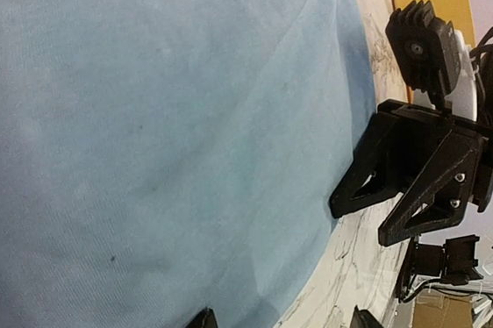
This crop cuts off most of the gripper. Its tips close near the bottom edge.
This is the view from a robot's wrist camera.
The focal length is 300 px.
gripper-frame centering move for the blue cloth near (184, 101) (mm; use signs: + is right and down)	(-28, -73)
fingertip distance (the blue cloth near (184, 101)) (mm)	79
